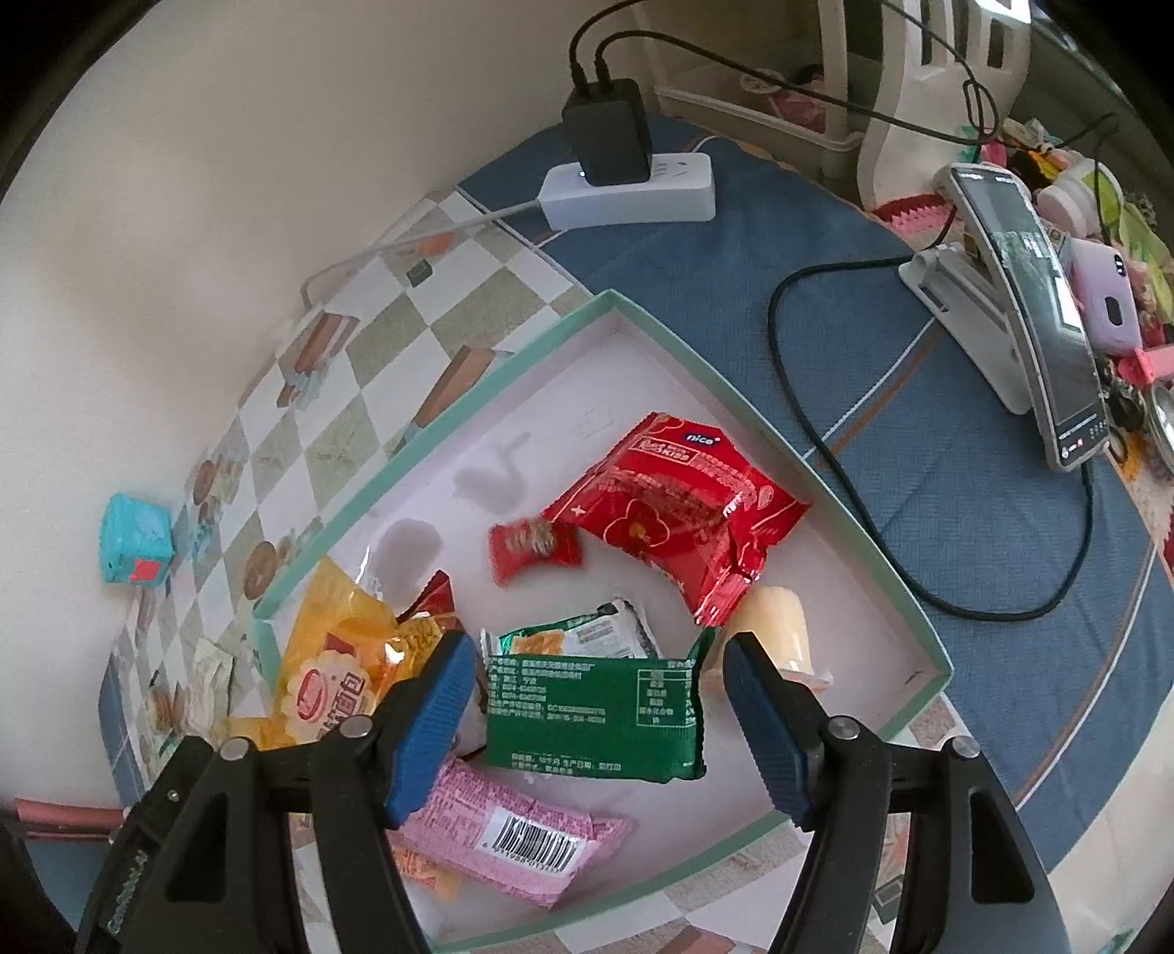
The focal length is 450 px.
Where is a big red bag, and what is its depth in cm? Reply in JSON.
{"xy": [674, 494], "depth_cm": 15.5}
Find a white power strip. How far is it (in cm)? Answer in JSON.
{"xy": [679, 194], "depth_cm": 22.1}
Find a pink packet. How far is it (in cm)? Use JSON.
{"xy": [523, 846], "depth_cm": 13.9}
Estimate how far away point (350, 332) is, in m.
0.301
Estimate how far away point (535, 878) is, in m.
0.137
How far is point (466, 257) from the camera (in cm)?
28.3
